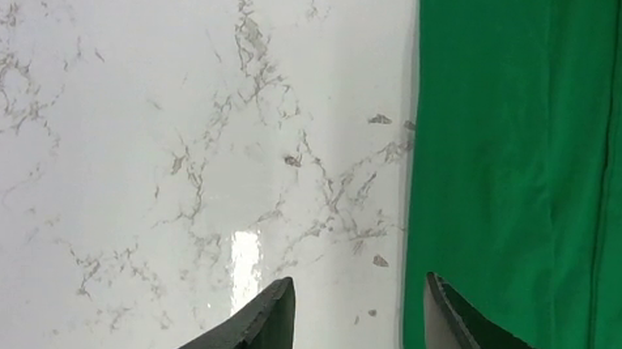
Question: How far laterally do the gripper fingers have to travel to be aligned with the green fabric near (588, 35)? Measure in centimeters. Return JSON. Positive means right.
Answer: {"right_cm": 15.0}

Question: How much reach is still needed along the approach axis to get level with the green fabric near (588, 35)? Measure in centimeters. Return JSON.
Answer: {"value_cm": 22.7}

